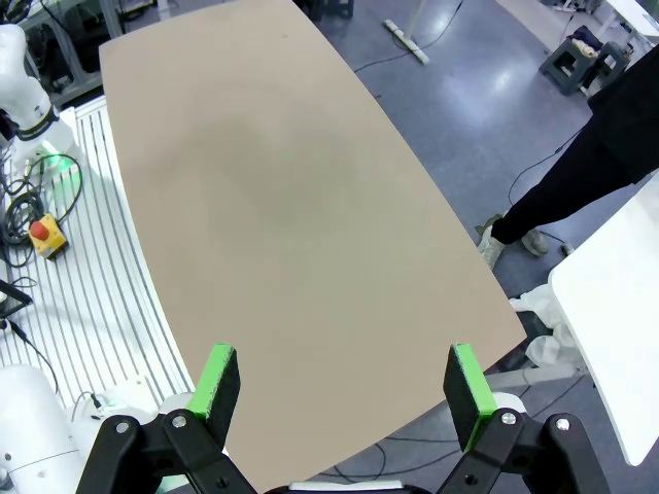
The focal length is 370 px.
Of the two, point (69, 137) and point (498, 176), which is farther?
point (498, 176)

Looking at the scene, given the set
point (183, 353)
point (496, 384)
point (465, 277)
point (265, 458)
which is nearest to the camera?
point (265, 458)

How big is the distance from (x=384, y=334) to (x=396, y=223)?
22.1cm

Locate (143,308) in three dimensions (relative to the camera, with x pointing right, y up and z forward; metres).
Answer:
(-0.402, -0.114, 0.730)

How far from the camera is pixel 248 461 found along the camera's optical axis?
1.746ft

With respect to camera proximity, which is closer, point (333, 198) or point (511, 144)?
point (333, 198)

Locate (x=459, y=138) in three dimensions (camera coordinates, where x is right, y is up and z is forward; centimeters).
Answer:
(75.0, 68.0, 201.6)

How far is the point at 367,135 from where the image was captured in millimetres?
794

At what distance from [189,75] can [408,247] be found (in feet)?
2.16

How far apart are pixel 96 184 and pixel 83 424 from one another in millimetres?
625

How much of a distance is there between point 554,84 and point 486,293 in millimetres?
2750

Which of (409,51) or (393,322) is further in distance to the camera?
(409,51)

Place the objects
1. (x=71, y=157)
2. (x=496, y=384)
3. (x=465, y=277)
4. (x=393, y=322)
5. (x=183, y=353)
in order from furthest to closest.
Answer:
1. (x=496, y=384)
2. (x=71, y=157)
3. (x=465, y=277)
4. (x=393, y=322)
5. (x=183, y=353)

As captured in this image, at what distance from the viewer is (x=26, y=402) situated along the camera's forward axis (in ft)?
0.97

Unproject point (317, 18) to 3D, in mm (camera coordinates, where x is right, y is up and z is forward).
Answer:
(-90, 1624, 2201)

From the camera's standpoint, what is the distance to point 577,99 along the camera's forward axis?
245.4cm

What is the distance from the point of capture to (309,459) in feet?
1.79

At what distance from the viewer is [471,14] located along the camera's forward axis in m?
2.62

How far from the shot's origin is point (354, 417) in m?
0.58

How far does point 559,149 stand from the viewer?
7.045ft

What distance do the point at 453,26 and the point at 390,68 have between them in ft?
3.11

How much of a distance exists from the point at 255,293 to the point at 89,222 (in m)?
0.50

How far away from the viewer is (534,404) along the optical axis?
4.924 ft
